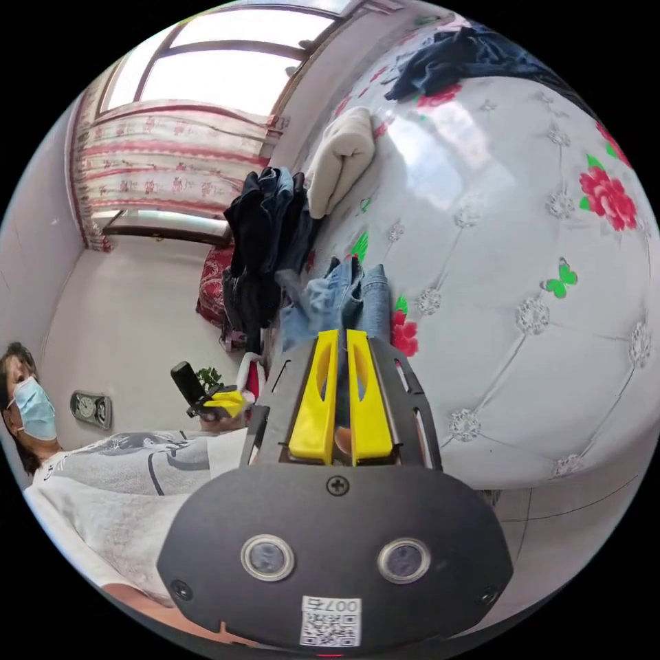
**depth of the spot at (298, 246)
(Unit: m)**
about 0.604 metres

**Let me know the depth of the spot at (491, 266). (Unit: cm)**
about 14.8 centimetres

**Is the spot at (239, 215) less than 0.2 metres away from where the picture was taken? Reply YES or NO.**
NO

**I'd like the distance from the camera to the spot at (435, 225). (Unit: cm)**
about 20.8 centimetres

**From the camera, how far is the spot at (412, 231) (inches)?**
about 9.5 inches

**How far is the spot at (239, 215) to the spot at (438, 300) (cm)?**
about 55.6 centimetres

